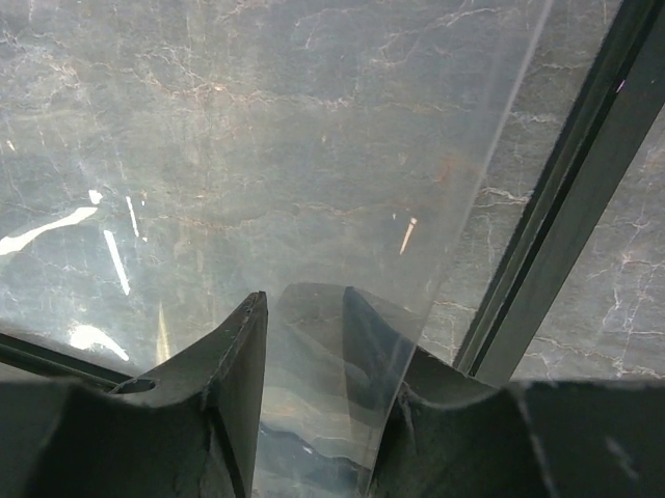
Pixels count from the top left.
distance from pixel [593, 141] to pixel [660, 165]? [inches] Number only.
1.1
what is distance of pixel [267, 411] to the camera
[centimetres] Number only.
25.8
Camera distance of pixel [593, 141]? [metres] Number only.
0.171
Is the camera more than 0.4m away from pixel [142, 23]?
Nope
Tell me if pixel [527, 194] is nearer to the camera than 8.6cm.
Nope
